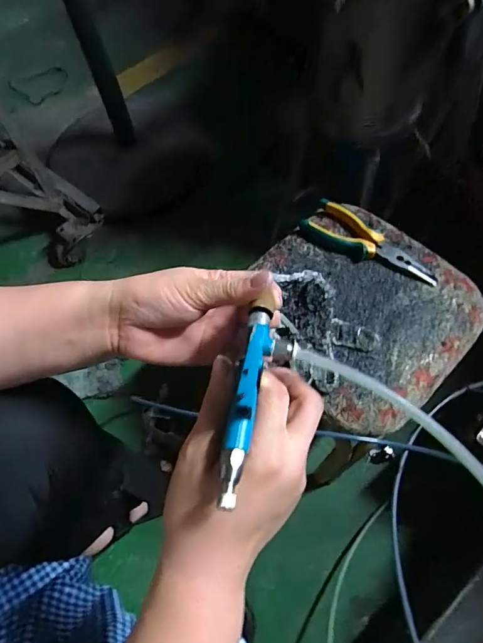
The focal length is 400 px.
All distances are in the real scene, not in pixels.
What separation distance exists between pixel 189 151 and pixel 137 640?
42.93 inches

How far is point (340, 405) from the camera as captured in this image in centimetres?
46.3

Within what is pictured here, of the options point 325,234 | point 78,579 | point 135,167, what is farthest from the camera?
point 135,167

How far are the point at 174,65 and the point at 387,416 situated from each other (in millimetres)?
1298

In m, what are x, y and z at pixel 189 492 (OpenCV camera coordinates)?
(-0.029, 0.095, 0.223)

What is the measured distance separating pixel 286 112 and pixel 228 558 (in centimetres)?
97.8

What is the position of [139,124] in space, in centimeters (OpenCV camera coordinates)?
(-29.9, -57.8, 118.1)

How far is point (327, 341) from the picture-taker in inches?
19.00

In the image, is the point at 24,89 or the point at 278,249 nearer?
the point at 278,249

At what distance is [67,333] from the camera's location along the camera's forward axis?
11.64 inches

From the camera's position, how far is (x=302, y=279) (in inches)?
20.13

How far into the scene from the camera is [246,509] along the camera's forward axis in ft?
0.712

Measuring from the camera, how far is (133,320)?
28.6cm

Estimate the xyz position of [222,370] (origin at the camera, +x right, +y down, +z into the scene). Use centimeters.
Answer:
(-1.1, 2.9, 23.9)

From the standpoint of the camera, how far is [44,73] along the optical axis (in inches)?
55.52

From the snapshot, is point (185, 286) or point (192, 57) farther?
point (192, 57)

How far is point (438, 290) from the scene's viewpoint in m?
0.521

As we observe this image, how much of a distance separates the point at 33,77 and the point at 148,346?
1.574 m

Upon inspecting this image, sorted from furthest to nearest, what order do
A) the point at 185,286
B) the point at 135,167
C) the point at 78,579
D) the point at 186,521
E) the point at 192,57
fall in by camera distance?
the point at 192,57
the point at 135,167
the point at 78,579
the point at 185,286
the point at 186,521

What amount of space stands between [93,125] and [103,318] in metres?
1.162

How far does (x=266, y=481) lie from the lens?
21.8 cm

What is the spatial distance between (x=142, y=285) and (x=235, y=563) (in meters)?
0.187

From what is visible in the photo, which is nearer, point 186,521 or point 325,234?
point 186,521
